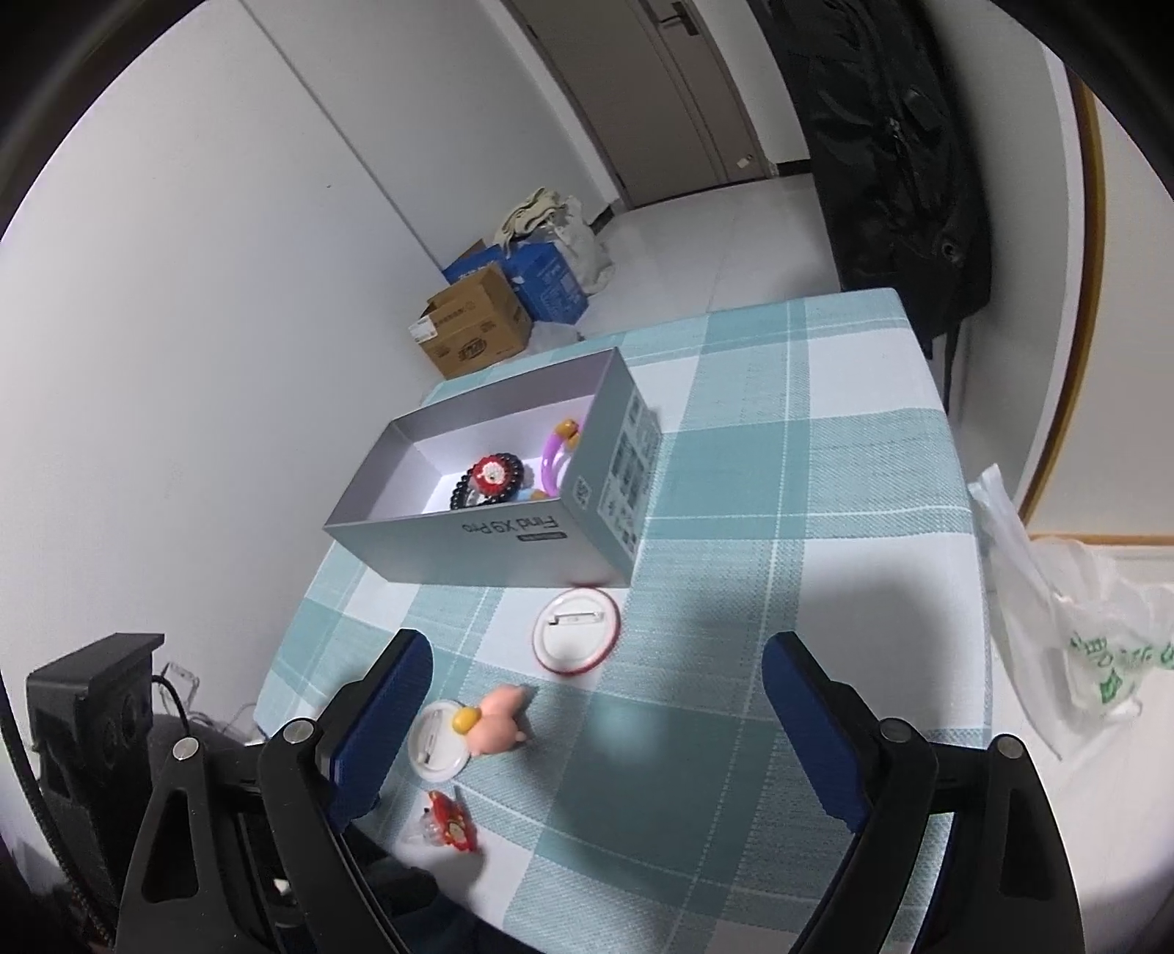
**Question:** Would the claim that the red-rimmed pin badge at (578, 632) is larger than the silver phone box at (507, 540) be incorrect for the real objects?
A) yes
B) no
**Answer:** A) yes

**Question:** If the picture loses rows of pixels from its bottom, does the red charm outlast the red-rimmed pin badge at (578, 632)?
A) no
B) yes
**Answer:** A) no

